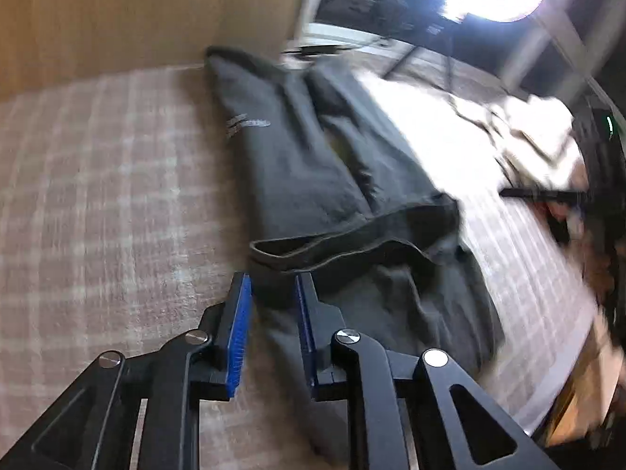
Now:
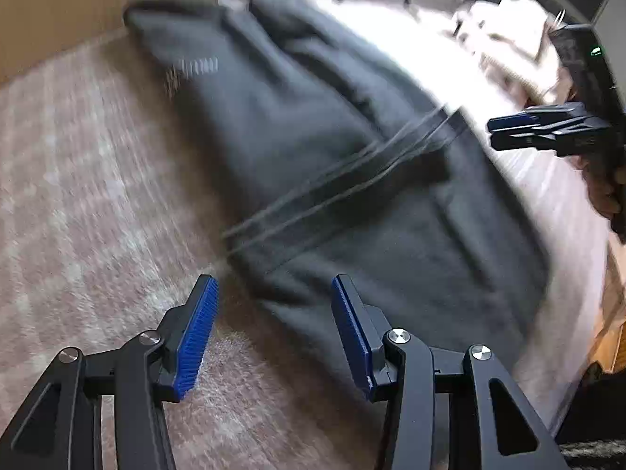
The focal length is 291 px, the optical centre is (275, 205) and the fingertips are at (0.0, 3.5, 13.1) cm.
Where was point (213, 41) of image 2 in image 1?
[269, 101]
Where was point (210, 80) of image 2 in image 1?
[258, 133]
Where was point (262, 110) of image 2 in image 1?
[288, 165]
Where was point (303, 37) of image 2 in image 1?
[337, 115]
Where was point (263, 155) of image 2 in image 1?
[279, 200]
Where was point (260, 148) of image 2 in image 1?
[277, 194]
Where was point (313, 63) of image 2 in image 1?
[338, 137]
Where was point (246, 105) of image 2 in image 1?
[277, 158]
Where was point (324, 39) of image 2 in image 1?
[353, 119]
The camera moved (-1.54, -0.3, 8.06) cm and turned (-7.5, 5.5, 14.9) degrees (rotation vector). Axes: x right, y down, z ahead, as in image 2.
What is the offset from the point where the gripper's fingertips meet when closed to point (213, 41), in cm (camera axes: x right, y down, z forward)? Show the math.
Same point in image 1: (269, 101)
Lens distortion: too large to triangulate
Depth ≈ 23.7 cm
Right of the camera ≈ -5.9 cm
Down from the camera ≈ -15.3 cm
From the fingertips = (right, down, depth) - fingertips = (-5.9, -15.3, 23.7) - (0.0, 3.5, 13.1) = (-5.9, -18.8, 10.6) cm
Would closing now pinch that exact spot? no
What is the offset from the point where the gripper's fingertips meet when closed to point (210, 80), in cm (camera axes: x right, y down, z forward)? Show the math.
Same point in image 1: (258, 133)
Lens distortion: too large to triangulate
Depth ≈ 21.1 cm
Right of the camera ≈ -5.2 cm
Down from the camera ≈ -9.9 cm
From the fingertips = (right, down, depth) - fingertips = (-5.2, -9.9, 21.1) - (0.0, 3.5, 13.1) = (-5.2, -13.4, 8.0) cm
Would closing now pinch that exact spot? no
